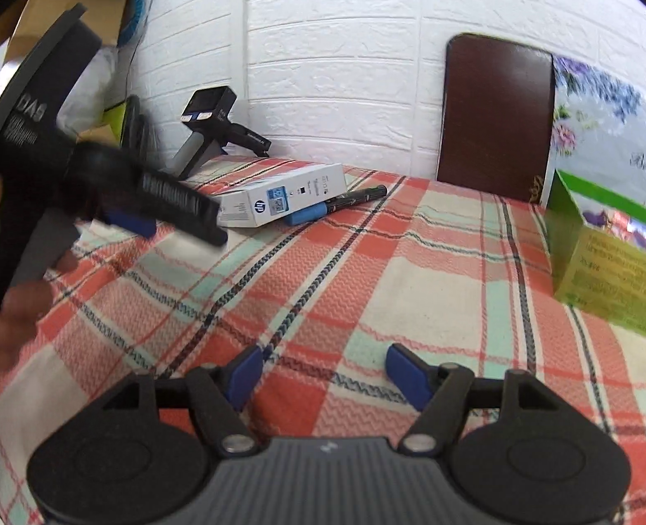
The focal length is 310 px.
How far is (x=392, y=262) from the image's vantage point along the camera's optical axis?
22.8cm

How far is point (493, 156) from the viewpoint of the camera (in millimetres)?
385

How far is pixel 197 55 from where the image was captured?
511mm

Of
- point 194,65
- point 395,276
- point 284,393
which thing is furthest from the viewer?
point 194,65

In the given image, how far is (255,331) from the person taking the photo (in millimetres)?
172

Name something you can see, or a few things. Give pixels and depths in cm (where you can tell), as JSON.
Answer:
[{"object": "green box", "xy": [602, 260]}, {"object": "blue cap", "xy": [307, 214], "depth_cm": 27.8}]

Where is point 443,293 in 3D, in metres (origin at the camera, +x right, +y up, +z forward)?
(0.081, -0.020, 0.196)

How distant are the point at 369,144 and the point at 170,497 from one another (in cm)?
51.3

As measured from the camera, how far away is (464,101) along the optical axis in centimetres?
37.0

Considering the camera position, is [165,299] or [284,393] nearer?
[284,393]

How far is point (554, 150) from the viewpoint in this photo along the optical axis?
33.0cm

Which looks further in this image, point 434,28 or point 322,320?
point 434,28

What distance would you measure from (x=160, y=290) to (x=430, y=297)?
7.45 inches

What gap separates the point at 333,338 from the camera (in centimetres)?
16.6

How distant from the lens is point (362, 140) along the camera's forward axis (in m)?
0.482

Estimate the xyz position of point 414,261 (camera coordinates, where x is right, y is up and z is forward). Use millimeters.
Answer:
(70, 1, 229)

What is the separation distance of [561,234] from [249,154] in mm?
521

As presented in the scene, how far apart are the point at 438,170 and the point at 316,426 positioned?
0.423 m
